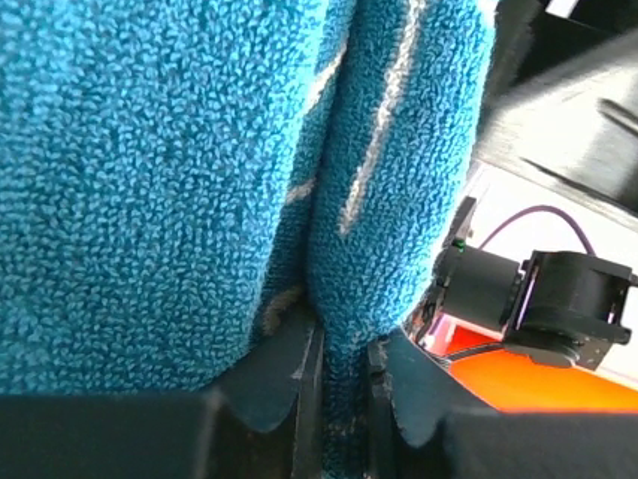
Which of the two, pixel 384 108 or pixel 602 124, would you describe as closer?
pixel 384 108

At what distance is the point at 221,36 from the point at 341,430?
0.079 m

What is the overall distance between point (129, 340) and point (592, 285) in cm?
40.0

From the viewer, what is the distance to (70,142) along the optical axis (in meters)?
0.080

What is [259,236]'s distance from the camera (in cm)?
10.4

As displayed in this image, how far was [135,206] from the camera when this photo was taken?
90 millimetres

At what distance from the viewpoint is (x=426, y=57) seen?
0.111m

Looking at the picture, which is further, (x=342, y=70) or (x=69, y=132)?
(x=342, y=70)

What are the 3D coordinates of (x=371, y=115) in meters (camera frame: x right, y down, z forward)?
(0.010, -0.025, 0.115)

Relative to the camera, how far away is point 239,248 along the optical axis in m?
0.102

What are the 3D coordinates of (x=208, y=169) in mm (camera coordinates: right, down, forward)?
(-17, -11, 94)

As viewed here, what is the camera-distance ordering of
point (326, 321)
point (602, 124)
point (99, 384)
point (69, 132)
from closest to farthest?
1. point (69, 132)
2. point (99, 384)
3. point (326, 321)
4. point (602, 124)

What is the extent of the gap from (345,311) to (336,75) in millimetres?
49

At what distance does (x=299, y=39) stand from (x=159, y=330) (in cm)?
5.4

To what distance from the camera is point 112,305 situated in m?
0.095

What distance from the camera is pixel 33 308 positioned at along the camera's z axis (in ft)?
0.286

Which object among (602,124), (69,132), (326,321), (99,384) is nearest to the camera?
(69,132)

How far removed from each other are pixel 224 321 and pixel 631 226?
11.5 centimetres

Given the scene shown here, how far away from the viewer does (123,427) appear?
0.111 feet

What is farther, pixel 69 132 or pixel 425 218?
pixel 425 218

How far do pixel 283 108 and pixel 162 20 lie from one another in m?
0.023

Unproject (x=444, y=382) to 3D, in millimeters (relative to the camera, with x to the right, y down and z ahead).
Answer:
(19, 22, 87)

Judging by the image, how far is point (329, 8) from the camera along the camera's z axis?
10.8 centimetres
